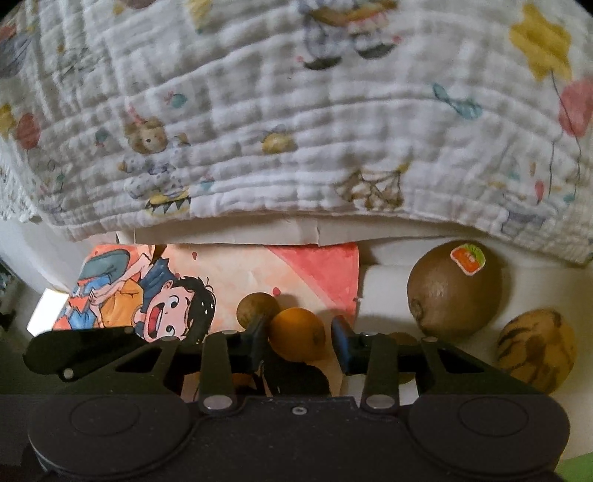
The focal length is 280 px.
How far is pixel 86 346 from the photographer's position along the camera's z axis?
0.131 m

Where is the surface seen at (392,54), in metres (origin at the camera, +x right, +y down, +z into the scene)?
(0.034, -0.073, 0.078)

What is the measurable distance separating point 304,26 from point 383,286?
0.540 ft

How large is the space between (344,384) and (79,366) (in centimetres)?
16.4

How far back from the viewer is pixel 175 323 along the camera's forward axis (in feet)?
0.708

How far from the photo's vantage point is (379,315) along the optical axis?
0.580 ft

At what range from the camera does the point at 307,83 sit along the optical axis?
9.7 cm

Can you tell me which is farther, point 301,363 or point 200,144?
point 301,363

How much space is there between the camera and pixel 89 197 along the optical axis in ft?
0.497

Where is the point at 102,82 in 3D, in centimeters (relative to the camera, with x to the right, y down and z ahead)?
(-11.0, -9.7, 10.2)

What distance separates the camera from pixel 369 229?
0.168 m

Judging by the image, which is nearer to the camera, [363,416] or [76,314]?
[363,416]

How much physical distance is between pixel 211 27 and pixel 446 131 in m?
0.107

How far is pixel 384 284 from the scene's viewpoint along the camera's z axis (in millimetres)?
189

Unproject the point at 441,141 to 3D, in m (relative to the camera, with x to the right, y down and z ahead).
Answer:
(0.058, -0.047, 0.096)

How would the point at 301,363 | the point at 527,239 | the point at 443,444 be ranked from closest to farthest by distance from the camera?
the point at 443,444 < the point at 527,239 < the point at 301,363

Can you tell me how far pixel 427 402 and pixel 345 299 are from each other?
5.39 inches

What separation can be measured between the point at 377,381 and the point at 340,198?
9.4 centimetres

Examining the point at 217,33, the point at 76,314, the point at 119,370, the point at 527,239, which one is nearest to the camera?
the point at 119,370

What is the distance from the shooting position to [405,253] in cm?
18.5

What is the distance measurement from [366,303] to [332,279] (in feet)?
0.098

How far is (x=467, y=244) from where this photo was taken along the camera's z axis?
0.136 m

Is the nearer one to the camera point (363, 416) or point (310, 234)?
point (363, 416)
